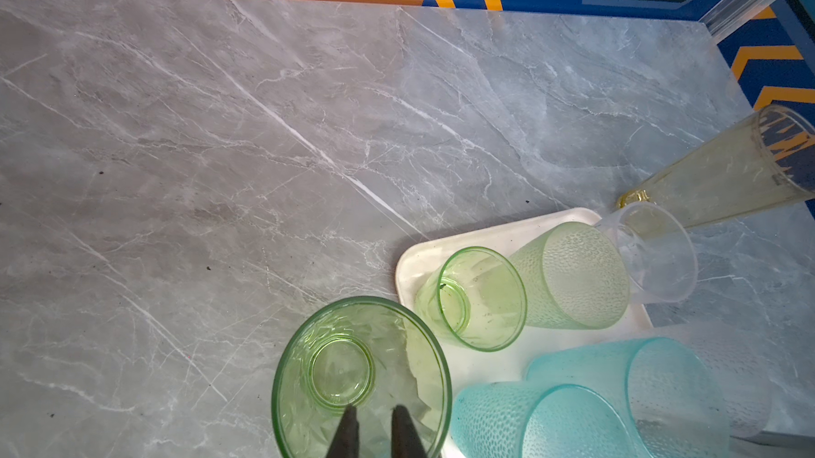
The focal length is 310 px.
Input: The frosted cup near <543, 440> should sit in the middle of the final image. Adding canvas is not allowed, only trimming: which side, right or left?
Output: left
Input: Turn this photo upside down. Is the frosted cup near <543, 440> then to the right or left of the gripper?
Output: left
